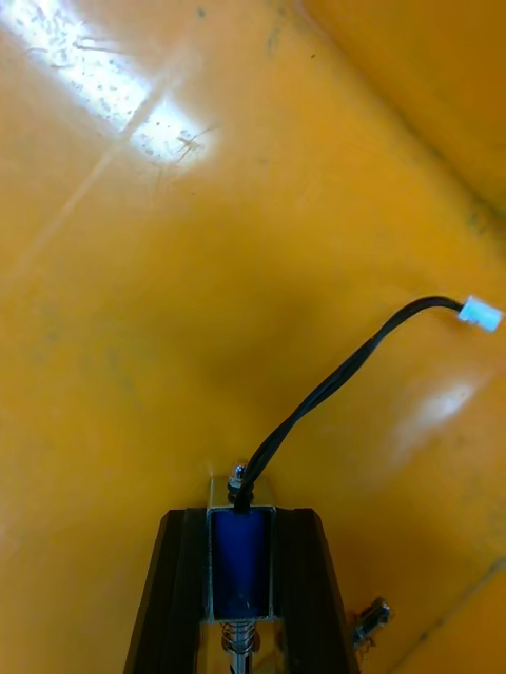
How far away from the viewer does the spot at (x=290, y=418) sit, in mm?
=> Roughly 100 millimetres.
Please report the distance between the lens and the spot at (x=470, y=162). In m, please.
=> 0.090 metres, roughly.
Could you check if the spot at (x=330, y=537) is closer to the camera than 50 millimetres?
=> No
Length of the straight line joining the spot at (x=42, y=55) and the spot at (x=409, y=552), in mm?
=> My estimate is 151 millimetres.
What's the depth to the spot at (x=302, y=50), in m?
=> Around 0.088 metres.
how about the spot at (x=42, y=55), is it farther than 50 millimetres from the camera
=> Yes
